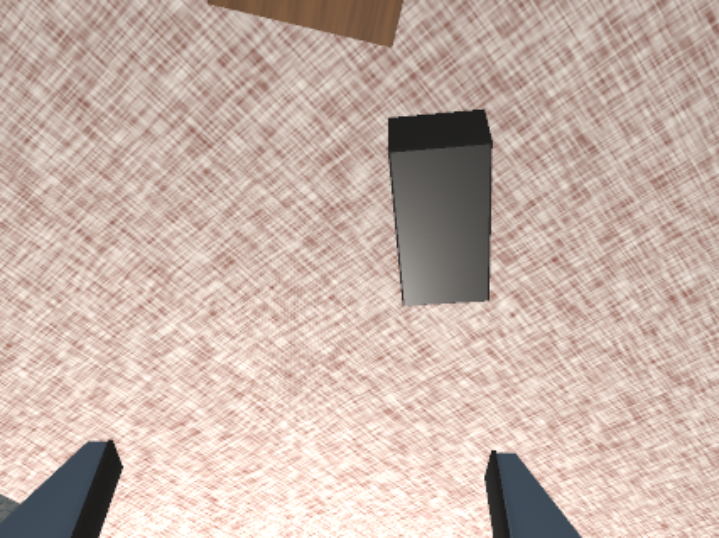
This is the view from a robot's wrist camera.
closer one? pixel (480, 204) / pixel (655, 501)
pixel (480, 204)
Which is at less depth: the box at (443, 204) or pixel (346, 435)?
the box at (443, 204)
For this image, determine the depth of pixel (395, 157). Measure in cm.
21.5cm
Give the depth of pixel (4, 236) relative to the camera. Measure in cm.
27.5cm
What's the camera's distance to pixel (73, 280)? Measure in cm.
28.8cm
